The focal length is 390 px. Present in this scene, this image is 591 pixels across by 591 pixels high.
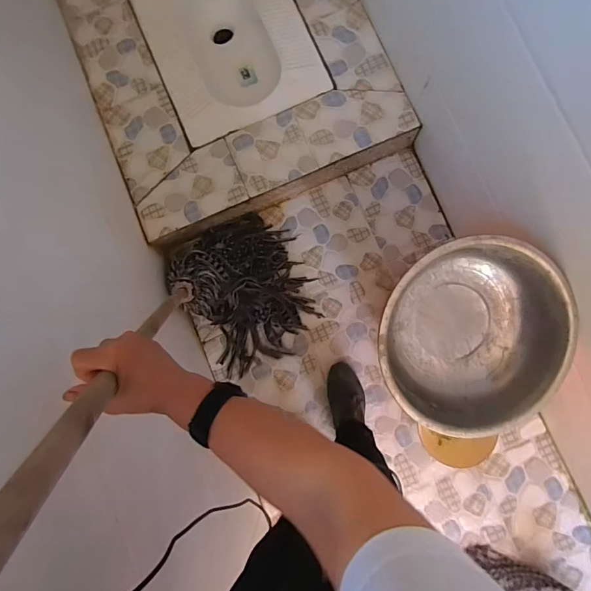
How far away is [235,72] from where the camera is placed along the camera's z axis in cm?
117.1

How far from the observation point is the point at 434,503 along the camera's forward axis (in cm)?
108.5

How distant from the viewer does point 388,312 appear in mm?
694

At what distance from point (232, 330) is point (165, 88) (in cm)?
72.2

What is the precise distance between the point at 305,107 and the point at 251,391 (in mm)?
806

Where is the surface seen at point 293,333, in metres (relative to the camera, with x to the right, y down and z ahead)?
(-0.004, 0.107, 1.142)

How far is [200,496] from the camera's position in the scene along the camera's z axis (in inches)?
31.67

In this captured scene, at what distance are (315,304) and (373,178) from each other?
407 millimetres

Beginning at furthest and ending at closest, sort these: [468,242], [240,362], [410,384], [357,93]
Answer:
[240,362] > [357,93] > [410,384] > [468,242]

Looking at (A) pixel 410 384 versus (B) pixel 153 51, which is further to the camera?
(B) pixel 153 51

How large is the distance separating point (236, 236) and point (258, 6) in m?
0.657

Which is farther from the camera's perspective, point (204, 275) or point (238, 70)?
point (238, 70)

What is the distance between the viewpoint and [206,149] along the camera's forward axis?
3.486ft

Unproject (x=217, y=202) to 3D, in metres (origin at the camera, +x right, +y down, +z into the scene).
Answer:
(-0.211, -0.254, 1.045)

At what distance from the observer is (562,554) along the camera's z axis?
1.045 m

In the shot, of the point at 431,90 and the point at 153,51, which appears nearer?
the point at 431,90

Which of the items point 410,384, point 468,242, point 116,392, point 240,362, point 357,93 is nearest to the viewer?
point 116,392

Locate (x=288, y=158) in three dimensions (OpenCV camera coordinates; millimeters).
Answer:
(-19, -372, 1026)

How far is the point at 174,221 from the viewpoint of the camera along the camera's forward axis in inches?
41.87

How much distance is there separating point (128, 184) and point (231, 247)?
0.333m

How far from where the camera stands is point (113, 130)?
1078mm

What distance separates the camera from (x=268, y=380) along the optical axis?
44.96 inches

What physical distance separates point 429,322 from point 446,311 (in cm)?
4.0
